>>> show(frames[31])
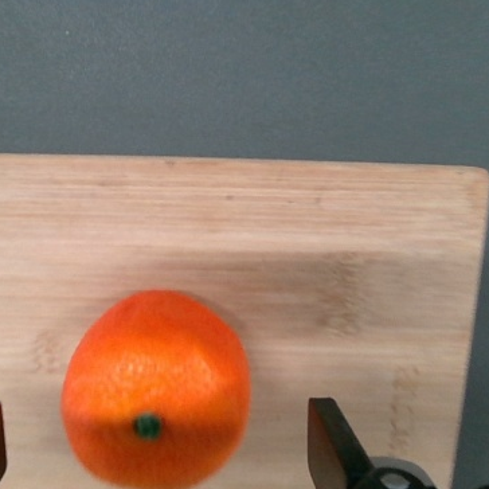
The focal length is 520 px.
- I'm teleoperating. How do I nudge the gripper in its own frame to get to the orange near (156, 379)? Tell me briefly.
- 0.0 inches to the left, 0.6 inches up and 0.3 inches forward.
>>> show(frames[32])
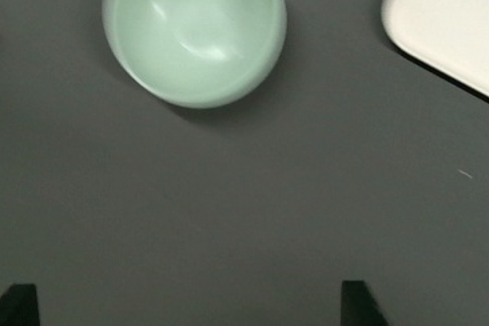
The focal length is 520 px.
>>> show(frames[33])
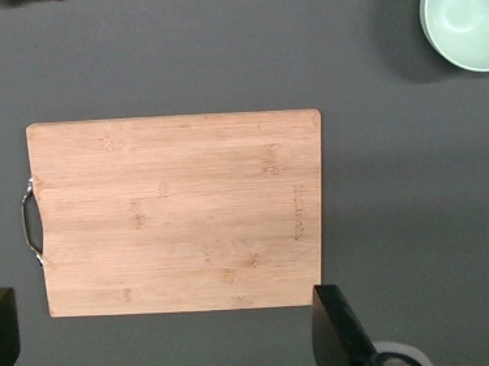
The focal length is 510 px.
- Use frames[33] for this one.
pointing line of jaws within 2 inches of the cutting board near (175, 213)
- No
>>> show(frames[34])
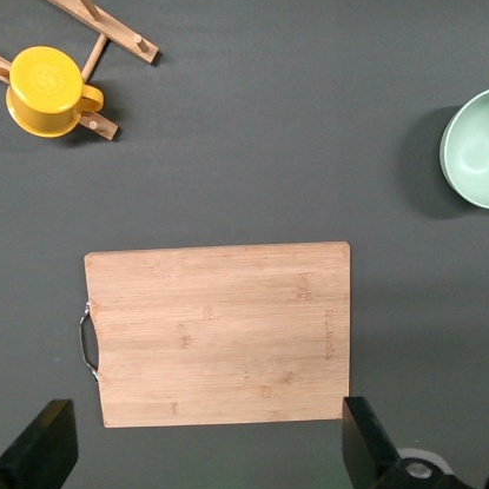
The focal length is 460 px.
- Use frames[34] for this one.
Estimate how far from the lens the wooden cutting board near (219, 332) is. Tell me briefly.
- Depth: 23.1 inches.
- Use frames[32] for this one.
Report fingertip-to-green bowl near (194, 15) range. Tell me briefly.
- Looks like 12.7 inches.
